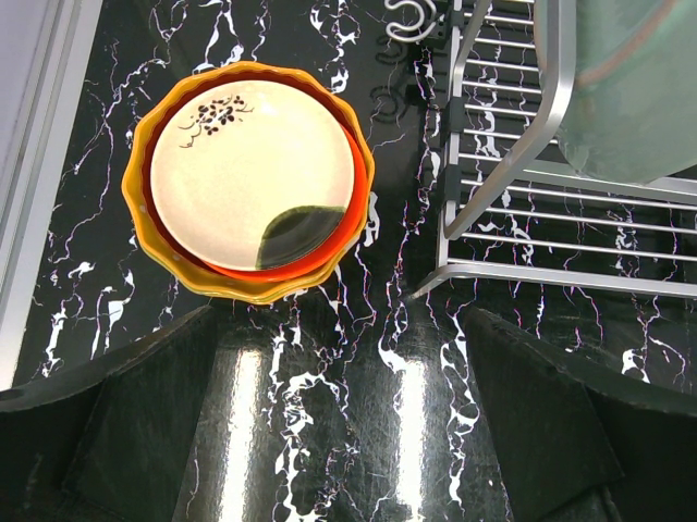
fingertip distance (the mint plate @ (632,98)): 12.3 cm.
